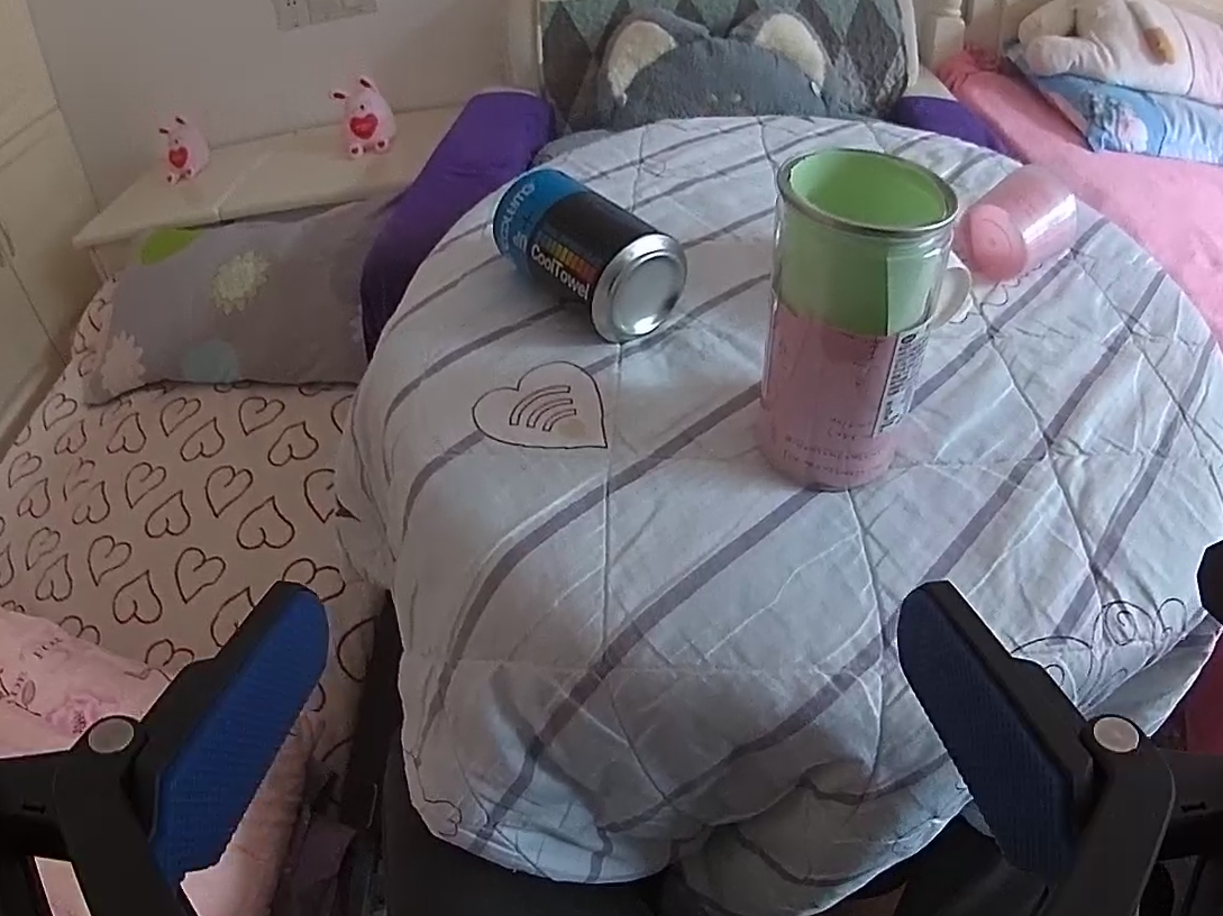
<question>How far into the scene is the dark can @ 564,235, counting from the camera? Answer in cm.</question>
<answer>approximately 36.5cm</answer>
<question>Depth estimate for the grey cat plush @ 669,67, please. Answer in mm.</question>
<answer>approximately 1022mm</answer>
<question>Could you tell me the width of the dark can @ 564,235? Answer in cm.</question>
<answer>approximately 5.7cm</answer>
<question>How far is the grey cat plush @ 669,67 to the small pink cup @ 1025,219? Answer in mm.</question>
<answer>approximately 792mm</answer>
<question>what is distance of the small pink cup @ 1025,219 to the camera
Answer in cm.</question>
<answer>approximately 36.3cm</answer>
